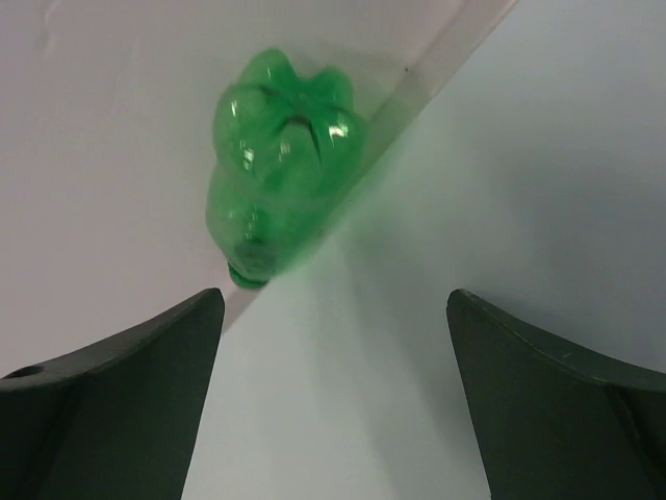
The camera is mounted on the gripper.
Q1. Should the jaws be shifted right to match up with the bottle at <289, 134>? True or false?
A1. false

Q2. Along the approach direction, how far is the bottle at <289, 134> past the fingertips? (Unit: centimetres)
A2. About 4 centimetres, forward only.

